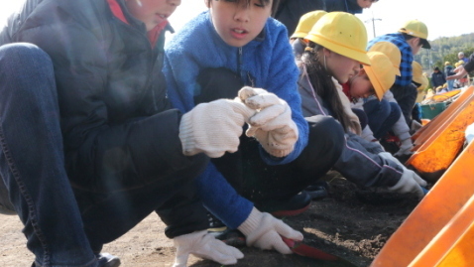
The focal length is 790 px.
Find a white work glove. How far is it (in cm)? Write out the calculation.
Position in the image: (202, 250)
Edges: (177, 249), (243, 253)
Size in pixels = sqrt((243 - 177)^2 + (253 - 249)^2) = 66 px
Physical size: about 13.8 cm
Depth = focal length * physical size / size in pixels = 790 * 13.8 / 66 = 165.2 cm
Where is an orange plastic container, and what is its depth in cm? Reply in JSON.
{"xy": [448, 137], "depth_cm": 262.4}
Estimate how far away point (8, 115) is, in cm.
131.0
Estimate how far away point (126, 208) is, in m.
1.534
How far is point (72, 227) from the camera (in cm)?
129.9
